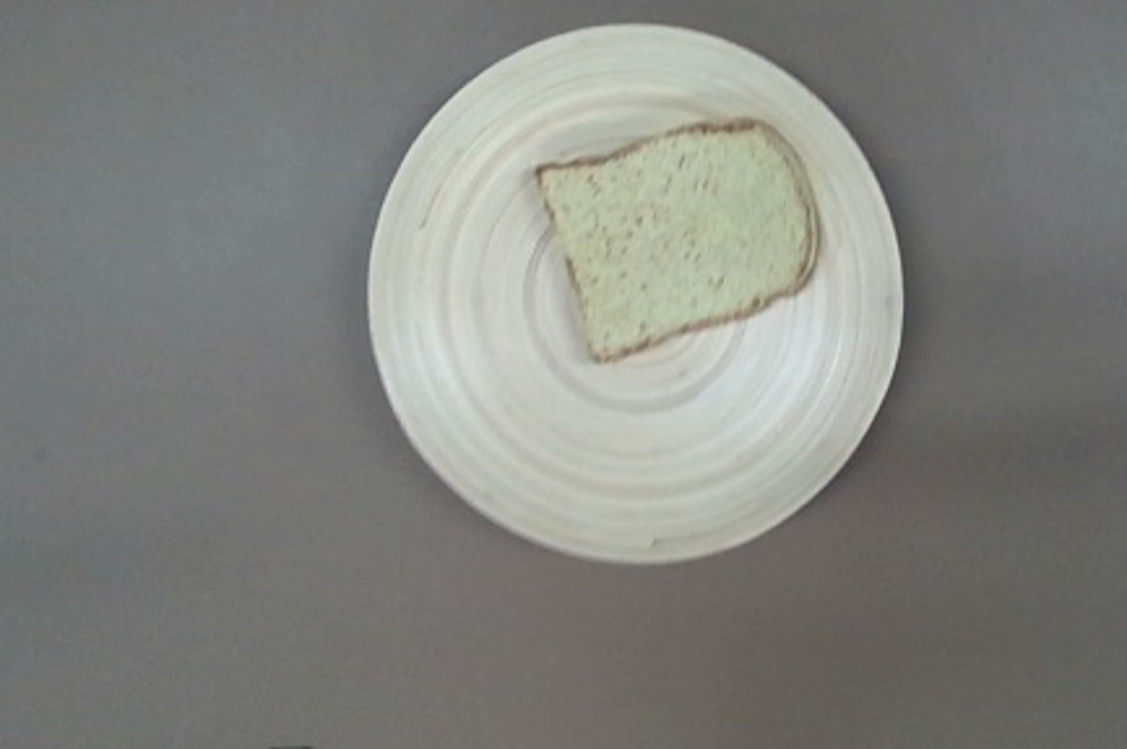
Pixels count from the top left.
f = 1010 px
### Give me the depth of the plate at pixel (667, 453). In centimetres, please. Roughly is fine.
61 centimetres

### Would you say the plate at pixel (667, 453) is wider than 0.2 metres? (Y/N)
Y

